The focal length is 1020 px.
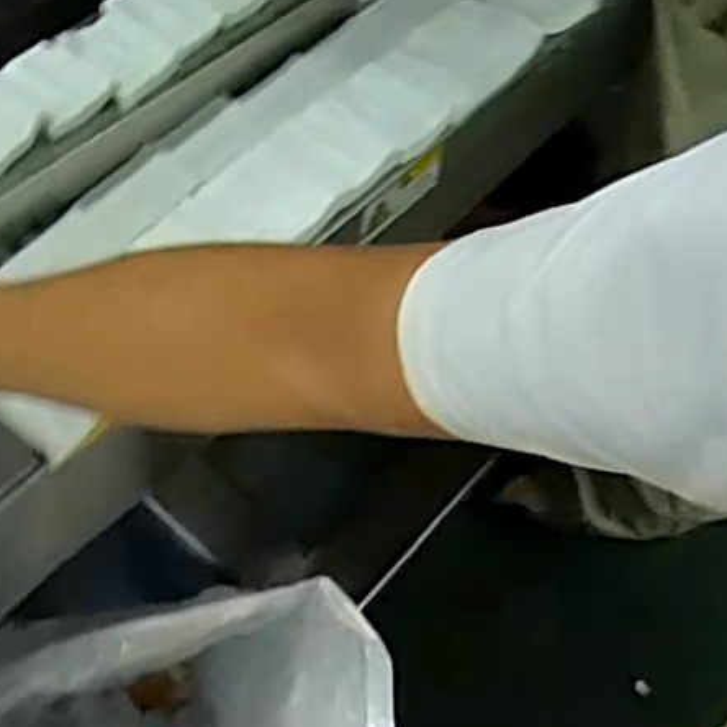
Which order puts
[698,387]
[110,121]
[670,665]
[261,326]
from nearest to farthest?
[698,387] → [261,326] → [110,121] → [670,665]

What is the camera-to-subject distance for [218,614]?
81.4 cm

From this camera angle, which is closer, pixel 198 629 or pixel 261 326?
pixel 261 326

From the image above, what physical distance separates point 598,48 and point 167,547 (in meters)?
0.850

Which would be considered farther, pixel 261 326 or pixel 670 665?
pixel 670 665

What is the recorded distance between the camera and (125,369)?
1.551 ft

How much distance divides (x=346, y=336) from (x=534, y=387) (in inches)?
4.60

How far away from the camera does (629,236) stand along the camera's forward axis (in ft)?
1.026

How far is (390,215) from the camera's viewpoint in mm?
842

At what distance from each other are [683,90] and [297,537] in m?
0.764

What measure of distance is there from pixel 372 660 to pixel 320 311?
478 millimetres

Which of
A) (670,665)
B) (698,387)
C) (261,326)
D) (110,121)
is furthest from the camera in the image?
(670,665)

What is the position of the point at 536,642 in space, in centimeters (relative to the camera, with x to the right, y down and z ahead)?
(23.7, 38.8, 148.1)

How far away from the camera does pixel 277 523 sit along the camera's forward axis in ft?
4.689

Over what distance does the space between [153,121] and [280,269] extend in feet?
1.420

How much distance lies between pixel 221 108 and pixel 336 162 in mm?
169

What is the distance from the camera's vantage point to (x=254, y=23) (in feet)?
2.923

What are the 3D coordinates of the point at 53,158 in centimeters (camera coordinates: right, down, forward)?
(-24.8, -16.4, 78.6)

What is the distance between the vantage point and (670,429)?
31.7 centimetres

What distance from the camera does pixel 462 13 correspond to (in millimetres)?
896

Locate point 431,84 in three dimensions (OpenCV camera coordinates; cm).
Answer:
(5.4, -23.1, 83.7)

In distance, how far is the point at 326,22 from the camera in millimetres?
924

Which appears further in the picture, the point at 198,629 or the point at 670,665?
the point at 670,665
